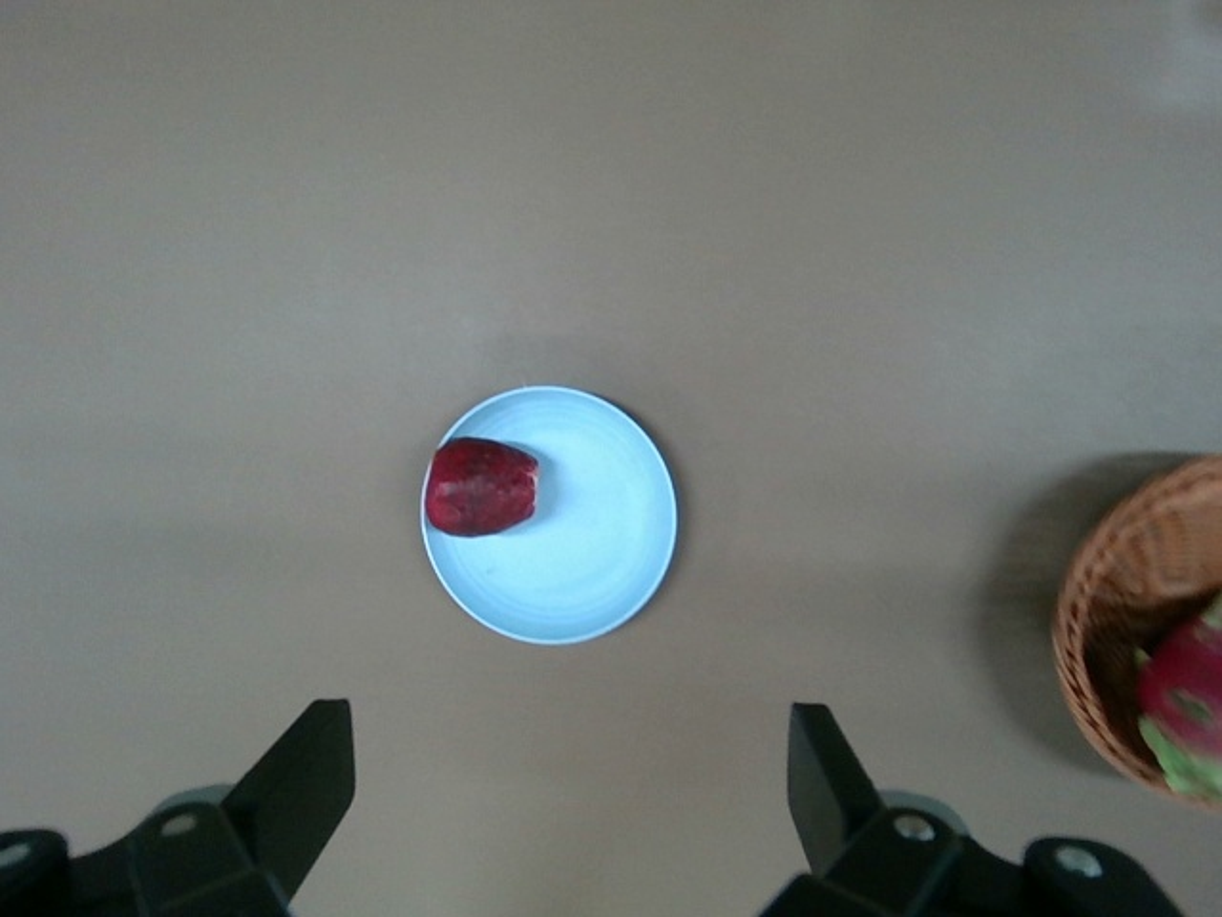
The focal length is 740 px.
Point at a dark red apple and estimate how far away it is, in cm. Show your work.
Location: (482, 486)
Edges: (426, 482), (534, 494)
Size in pixels = sqrt((534 - 426)**2 + (494 - 482)**2) = 109 px
Actual size ~ 7.8 cm
Distance from the camera = focal length * actual size / size in pixels = 740 * 7.8 / 109 = 53.0 cm
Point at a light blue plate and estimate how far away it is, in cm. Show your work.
Location: (562, 577)
Edges: (510, 636), (592, 396)
Size in pixels = sqrt((592 - 510)**2 + (636 - 396)**2) = 254 px
Actual size ~ 19.8 cm
Distance from the camera = focal length * actual size / size in pixels = 740 * 19.8 / 254 = 57.7 cm
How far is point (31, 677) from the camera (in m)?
0.655
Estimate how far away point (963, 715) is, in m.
0.570
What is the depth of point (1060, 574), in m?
0.553
